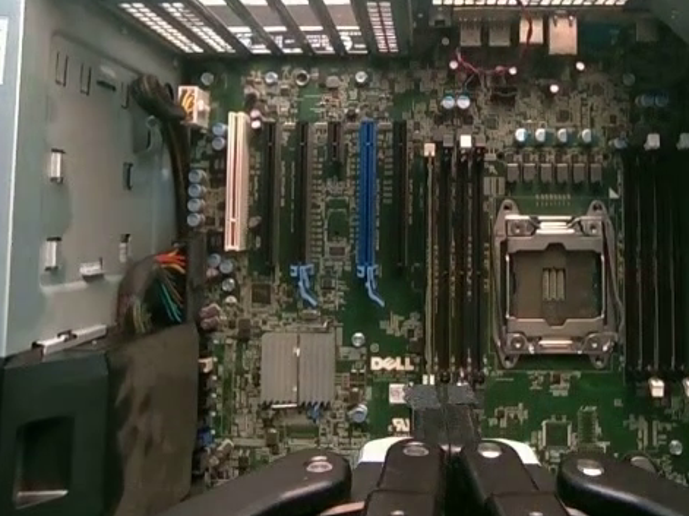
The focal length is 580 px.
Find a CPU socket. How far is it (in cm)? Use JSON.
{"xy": [558, 307], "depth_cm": 35.4}
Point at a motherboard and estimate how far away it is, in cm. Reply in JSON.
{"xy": [458, 218], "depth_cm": 36.0}
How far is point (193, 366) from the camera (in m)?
0.330
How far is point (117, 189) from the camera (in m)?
0.298
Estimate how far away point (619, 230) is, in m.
0.359
